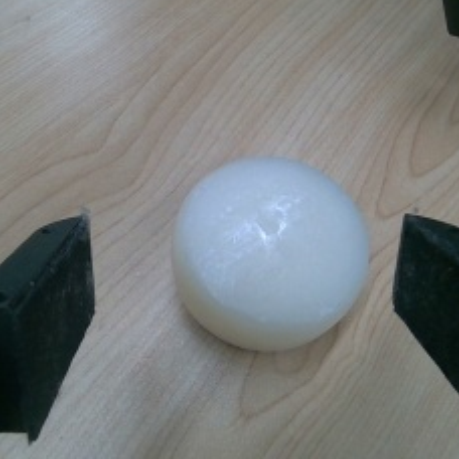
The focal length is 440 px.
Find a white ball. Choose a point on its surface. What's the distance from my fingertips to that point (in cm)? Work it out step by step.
Where the fingertips would meet: pixel (236, 246), depth ≈ 11.4 cm
White ball: pixel (272, 232), depth ≈ 13.7 cm
Forward = object depth − fingertip depth = 13.7 − 11.4 = 2.3 cm
Right of the fingertips ≈ 1.3 cm
Down from the fingertips ≈ -0.3 cm
Straight-line distance = √(forward² + right² + down²) = √(2.3² + 1.3² + (-0.3)²) = 2.7 cm
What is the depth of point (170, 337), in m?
0.159
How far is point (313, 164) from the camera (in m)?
0.195
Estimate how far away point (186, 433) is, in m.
0.144
